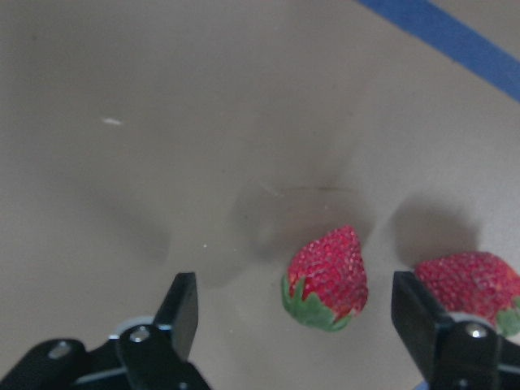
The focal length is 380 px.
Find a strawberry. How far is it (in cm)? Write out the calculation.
Pixel: (323, 282)
Opposite edges: (314, 240), (333, 331)
Span in the image = √((333 − 314)² + (331 − 240)²) = 93 px
Physical span ≈ 3.3 cm
Distance = focal length × physical span ÷ span in the image = 380 × 3.3 ÷ 93 = 13.5 cm
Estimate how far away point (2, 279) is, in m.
0.15
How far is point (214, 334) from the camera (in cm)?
17.4
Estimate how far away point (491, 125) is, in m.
0.13
